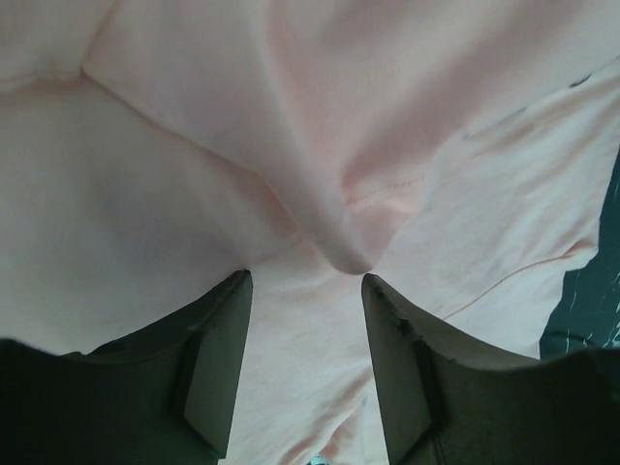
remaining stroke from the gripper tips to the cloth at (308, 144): 0.030 meters
